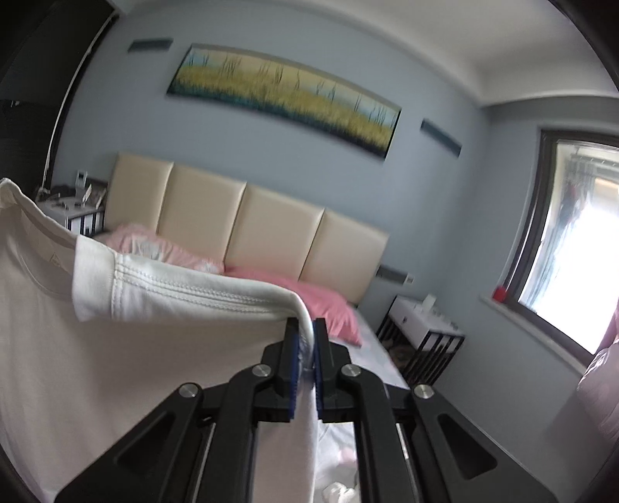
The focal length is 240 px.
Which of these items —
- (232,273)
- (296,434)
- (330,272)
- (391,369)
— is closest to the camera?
(296,434)

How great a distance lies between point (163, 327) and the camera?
108 millimetres

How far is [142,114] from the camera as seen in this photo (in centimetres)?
102.5

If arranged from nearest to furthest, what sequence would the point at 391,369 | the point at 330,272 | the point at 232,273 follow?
the point at 391,369
the point at 232,273
the point at 330,272

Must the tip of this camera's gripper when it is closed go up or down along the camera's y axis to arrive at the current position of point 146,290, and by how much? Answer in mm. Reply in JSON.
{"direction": "up", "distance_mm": 20}

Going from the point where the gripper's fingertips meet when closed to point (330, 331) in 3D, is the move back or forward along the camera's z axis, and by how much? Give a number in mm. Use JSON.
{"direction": "forward", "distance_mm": 946}

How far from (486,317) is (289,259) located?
4.442 ft

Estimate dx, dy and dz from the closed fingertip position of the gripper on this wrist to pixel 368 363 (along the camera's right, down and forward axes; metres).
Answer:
(0.272, 0.415, 0.823)

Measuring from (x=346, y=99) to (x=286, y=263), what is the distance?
3.572 feet

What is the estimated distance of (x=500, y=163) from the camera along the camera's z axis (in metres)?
1.273

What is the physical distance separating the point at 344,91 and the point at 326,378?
157.2cm

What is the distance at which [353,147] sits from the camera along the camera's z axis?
1312 millimetres

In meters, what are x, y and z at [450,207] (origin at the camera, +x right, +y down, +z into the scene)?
(1.100, -0.409, 1.541)

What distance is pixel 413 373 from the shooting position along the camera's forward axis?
136.8 centimetres

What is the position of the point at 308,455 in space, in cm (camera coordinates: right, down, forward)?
(0.1, 10.0, 9.2)

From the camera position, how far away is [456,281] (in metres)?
1.560

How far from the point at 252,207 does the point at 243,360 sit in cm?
123.7

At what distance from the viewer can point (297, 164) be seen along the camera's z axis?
51.18 inches

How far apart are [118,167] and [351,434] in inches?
69.16

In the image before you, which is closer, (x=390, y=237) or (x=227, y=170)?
(x=227, y=170)

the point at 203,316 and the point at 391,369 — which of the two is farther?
the point at 391,369

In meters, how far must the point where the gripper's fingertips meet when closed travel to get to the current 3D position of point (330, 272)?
1.326

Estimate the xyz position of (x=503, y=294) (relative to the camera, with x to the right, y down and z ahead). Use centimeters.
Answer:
(130.6, 21.9, 116.1)

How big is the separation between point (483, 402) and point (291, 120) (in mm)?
2080

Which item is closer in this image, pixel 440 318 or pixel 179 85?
pixel 179 85

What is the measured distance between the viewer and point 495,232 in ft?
4.220

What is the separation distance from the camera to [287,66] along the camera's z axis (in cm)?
108.4
